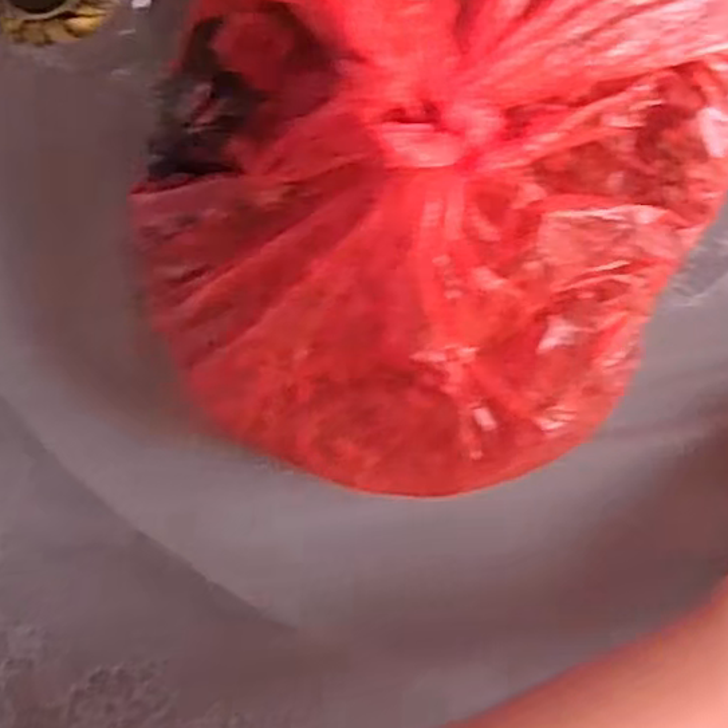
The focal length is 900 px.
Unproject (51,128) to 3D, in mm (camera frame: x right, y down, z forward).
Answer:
(-175, -140, 548)

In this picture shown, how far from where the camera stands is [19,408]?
585 millimetres

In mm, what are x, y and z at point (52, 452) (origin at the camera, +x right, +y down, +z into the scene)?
(-171, 43, 582)

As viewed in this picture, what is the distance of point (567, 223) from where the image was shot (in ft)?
1.310

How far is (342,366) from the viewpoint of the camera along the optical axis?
0.454m

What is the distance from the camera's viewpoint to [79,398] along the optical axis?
0.571 m

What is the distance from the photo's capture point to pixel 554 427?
1.374 feet

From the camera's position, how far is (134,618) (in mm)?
587

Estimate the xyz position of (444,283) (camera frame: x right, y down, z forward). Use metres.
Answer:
(0.037, -0.037, 0.399)

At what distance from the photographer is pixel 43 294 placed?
56.9 cm

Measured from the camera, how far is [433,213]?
386 millimetres

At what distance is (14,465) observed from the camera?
0.595 meters
